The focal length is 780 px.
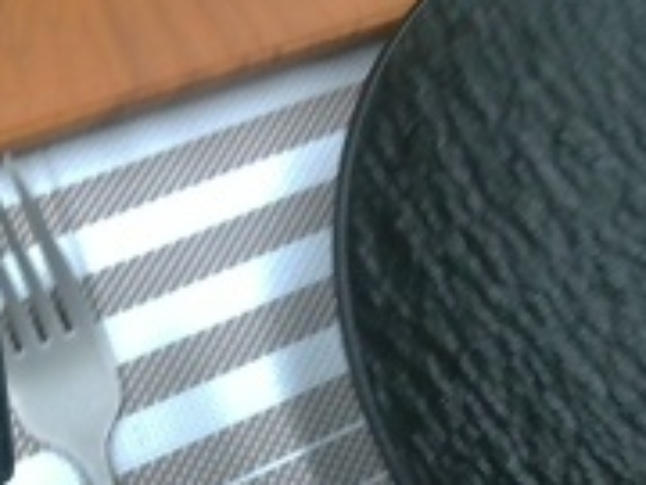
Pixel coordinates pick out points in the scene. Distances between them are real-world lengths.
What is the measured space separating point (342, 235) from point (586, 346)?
0.217 ft

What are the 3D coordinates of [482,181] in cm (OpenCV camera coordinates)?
(3.8, -1.4, 19.2)

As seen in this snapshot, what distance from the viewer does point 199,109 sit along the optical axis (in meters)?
0.198

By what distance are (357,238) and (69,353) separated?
69 millimetres

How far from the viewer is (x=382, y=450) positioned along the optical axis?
15.6 cm

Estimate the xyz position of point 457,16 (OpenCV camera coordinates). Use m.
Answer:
(0.032, -0.055, 0.196)

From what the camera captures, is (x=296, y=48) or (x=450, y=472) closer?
(x=450, y=472)

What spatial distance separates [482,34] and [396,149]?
0.041 metres

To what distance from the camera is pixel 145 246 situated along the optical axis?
0.602 ft

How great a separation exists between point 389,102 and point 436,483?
0.086 metres

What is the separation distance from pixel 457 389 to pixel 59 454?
88mm

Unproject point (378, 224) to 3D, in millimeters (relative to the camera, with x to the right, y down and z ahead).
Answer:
(12, -4, 175)

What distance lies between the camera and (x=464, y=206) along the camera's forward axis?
0.189 metres

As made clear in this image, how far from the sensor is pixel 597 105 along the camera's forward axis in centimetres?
20.8

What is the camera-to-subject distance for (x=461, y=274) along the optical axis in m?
0.183

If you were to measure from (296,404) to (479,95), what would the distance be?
0.087m

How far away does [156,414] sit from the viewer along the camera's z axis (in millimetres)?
172

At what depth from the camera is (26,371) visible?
0.550 feet

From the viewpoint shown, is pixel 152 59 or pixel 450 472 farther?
pixel 152 59

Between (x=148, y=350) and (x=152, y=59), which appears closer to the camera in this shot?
(x=148, y=350)

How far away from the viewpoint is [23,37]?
0.192 meters
